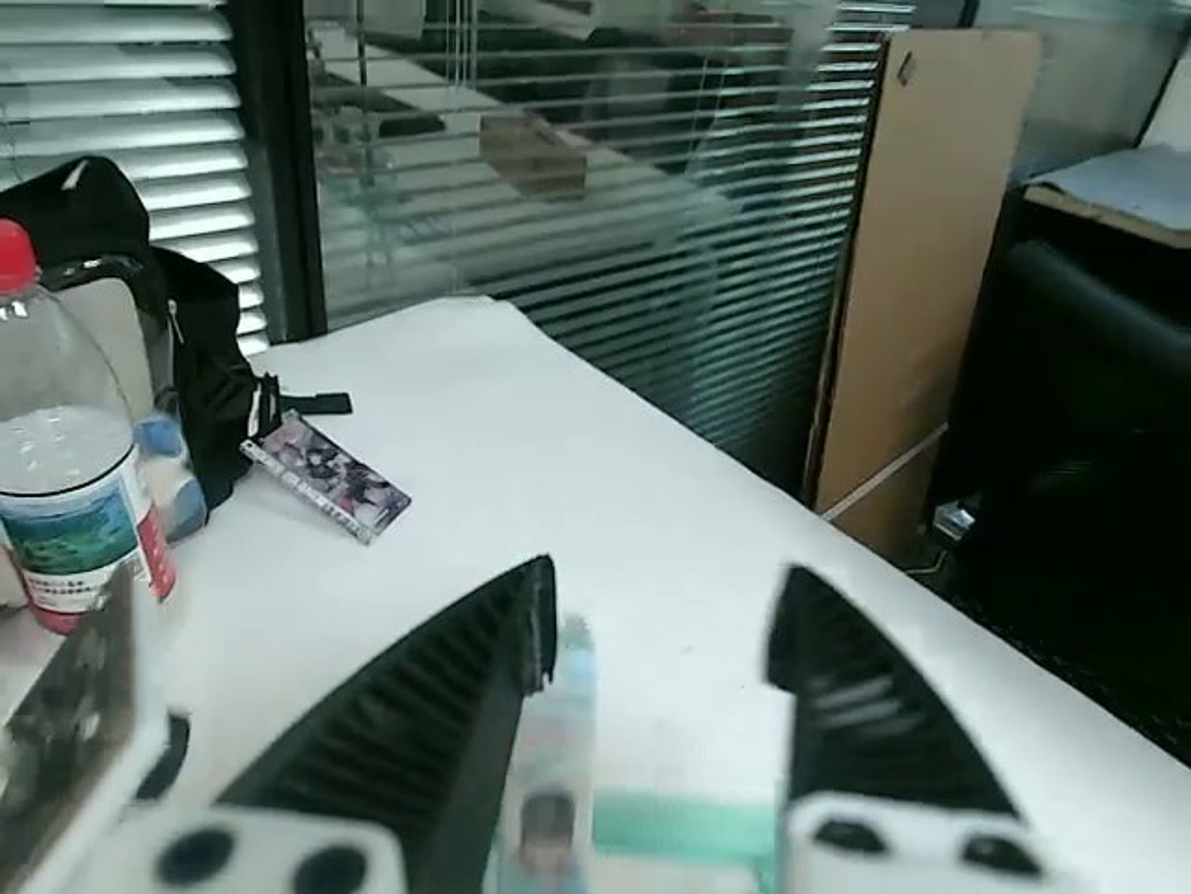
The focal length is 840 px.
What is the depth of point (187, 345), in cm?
45.5
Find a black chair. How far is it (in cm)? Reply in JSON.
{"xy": [1098, 447], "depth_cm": 53.1}
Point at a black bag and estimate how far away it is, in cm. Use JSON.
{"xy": [179, 317], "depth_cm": 44.8}
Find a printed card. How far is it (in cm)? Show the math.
Location: (328, 477)
Opposite edges: (268, 432), (389, 522)
Size in pixels = sqrt((389 - 268)^2 + (522 - 432)^2) = 151 px
True size ≈ 9.3 cm
Depth = focal length * true size / size in pixels = 840 * 9.3 / 151 = 51.7 cm
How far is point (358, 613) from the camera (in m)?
0.461
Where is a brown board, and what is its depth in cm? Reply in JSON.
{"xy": [925, 282], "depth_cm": 114.4}
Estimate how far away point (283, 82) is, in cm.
59.5
